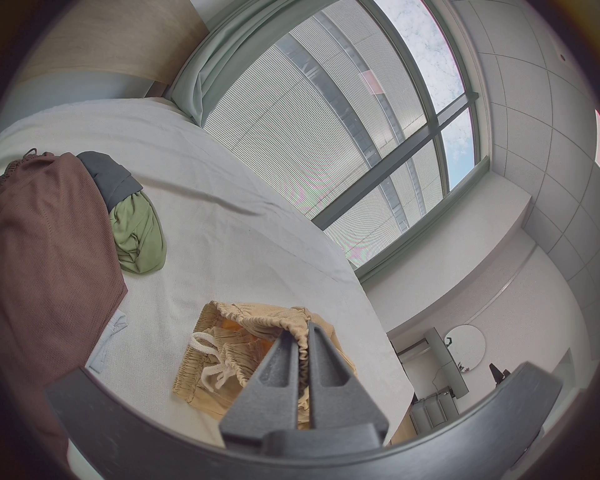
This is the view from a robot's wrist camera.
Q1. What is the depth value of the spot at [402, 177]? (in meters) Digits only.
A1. 1.394

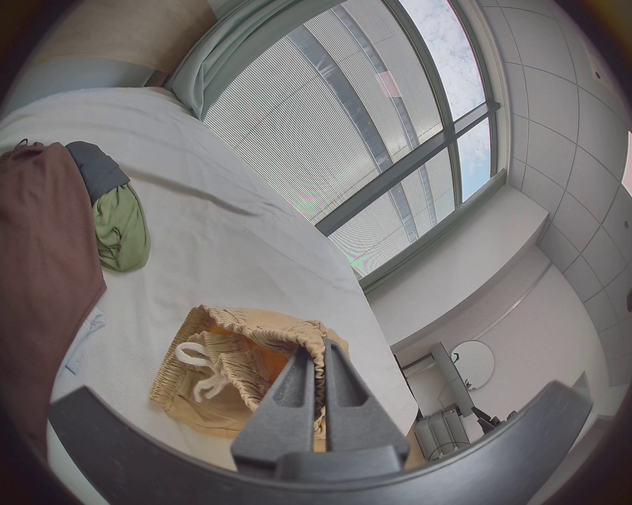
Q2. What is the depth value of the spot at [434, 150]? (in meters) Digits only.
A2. 1.189

